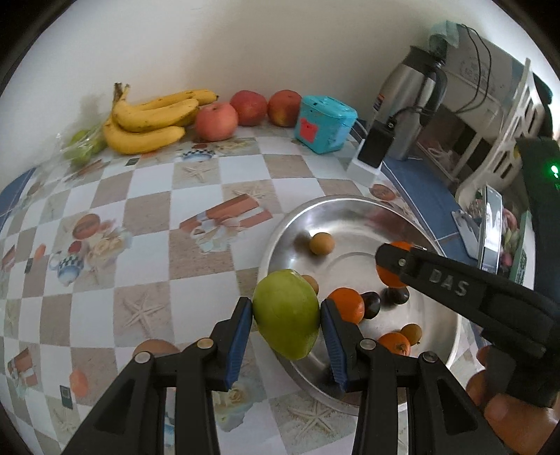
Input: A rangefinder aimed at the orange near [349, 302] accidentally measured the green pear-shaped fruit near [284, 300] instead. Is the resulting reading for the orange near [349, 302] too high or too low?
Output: Too low
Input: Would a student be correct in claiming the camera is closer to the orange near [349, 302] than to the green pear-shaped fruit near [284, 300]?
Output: No
